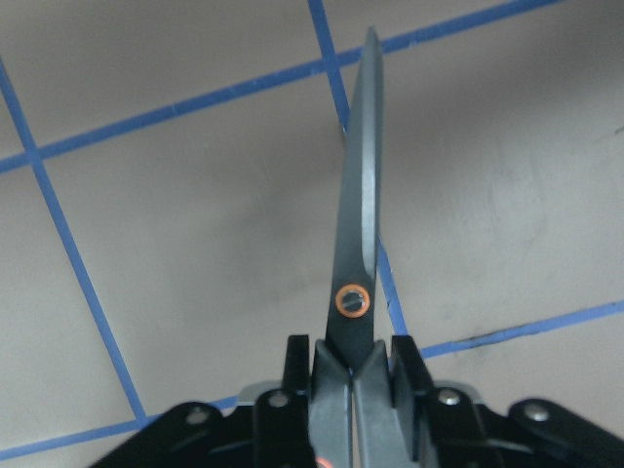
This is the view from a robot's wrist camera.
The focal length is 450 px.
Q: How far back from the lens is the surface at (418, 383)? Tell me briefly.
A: Estimated at 12.7 cm.
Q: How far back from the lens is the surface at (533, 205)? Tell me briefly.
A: Estimated at 34.3 cm.
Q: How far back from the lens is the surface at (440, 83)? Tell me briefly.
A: Estimated at 33.0 cm.
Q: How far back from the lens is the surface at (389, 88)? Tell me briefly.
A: Estimated at 33.1 cm.
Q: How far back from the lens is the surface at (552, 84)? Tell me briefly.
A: Estimated at 32.8 cm.
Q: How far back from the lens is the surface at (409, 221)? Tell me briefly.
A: Estimated at 34.7 cm.
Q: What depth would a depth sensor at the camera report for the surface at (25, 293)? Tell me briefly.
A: Roughly 36.9 cm from the viewpoint.
